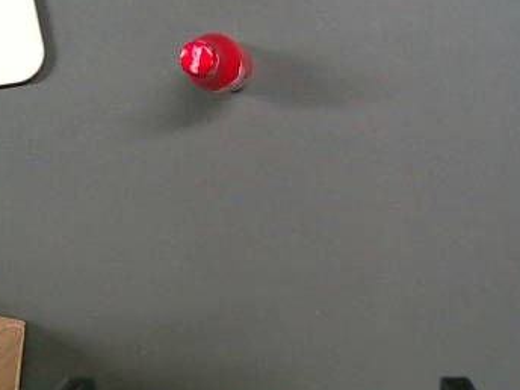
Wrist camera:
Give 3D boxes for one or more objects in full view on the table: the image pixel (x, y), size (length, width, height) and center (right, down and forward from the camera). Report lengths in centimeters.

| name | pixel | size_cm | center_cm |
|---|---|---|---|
| red bottle | [213, 62] | [5.0, 5.0, 13.7] | [-3.6, -12.6, 57.0] |

